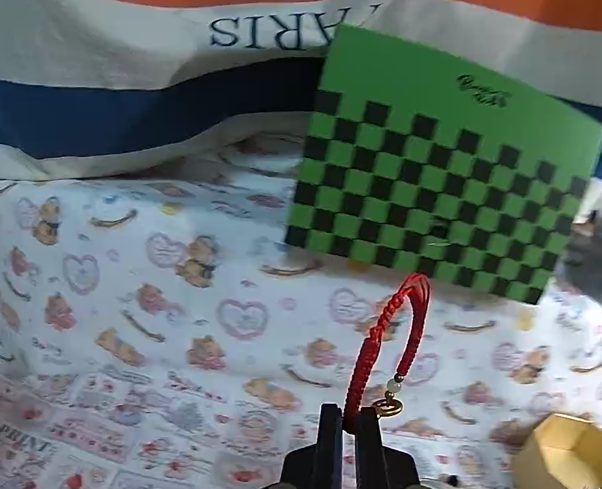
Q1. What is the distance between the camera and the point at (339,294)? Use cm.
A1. about 25.7 cm

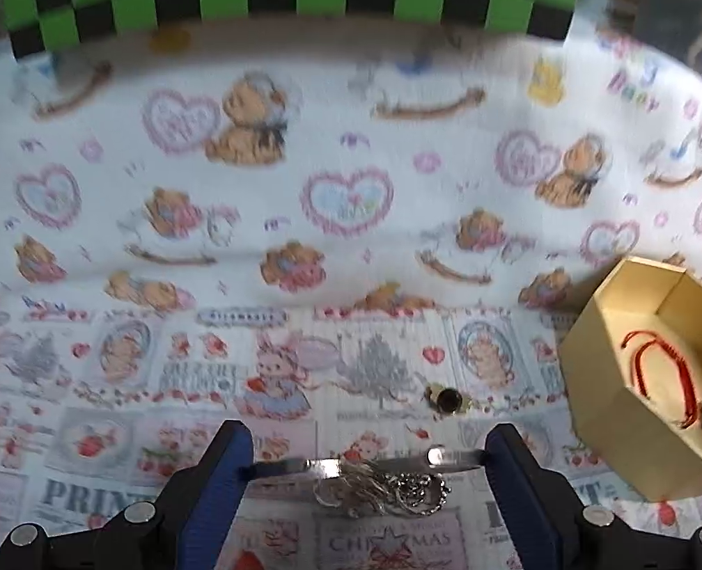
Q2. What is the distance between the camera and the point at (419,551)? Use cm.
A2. about 12.7 cm

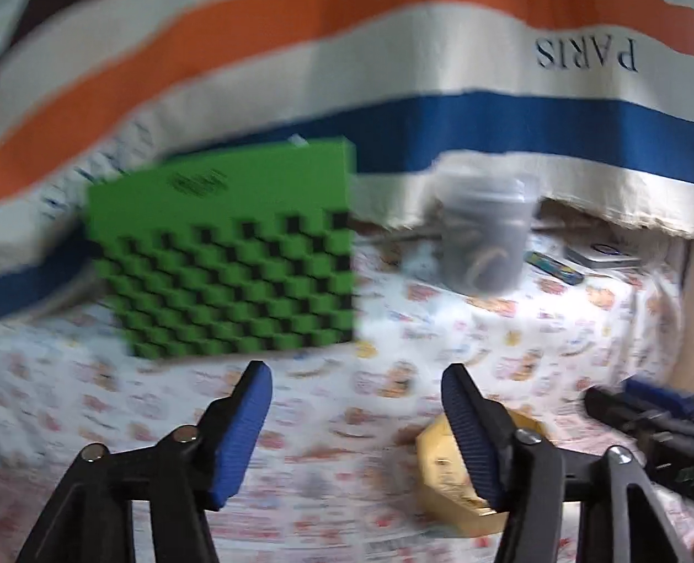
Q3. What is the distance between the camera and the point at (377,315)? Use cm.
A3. about 25.9 cm

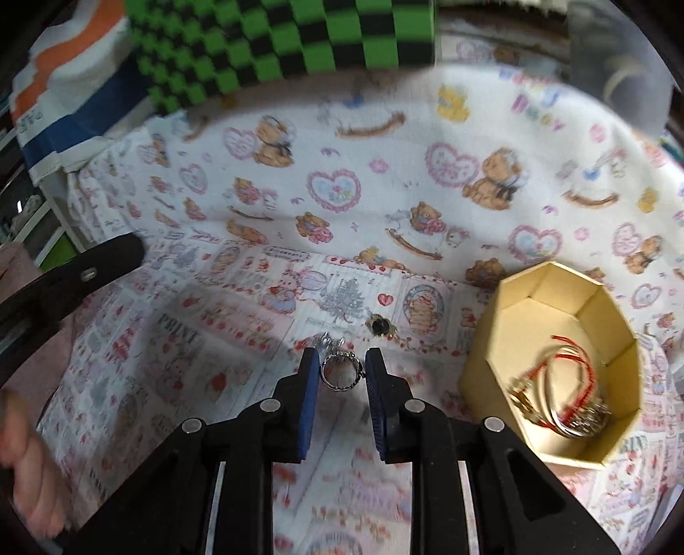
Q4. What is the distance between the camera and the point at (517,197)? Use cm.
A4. about 11.2 cm

